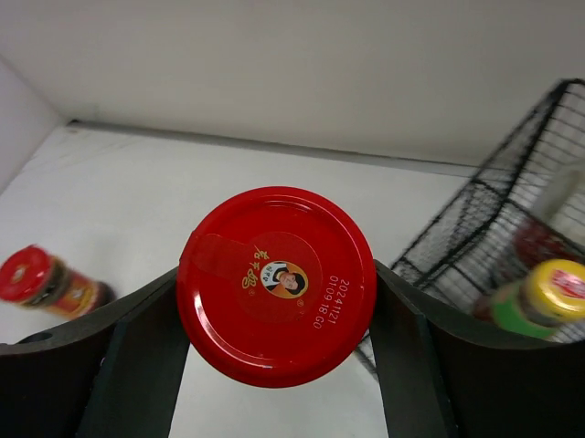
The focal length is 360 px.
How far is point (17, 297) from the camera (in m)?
0.381
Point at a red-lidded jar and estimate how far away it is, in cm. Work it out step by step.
Pixel: (37, 280)
Edge pixels: (48, 310), (63, 262)
Span in pixels = √((63 - 48)² + (310 - 262)²) = 50 px
Actual span ≈ 5.7 cm
Distance from the camera = focal length · actual span / span in pixels = 360 · 5.7 / 50 = 41.0 cm
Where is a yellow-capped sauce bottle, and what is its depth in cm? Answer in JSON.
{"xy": [533, 306], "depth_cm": 20.0}
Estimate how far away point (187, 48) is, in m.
0.488
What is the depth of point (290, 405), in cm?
39.4
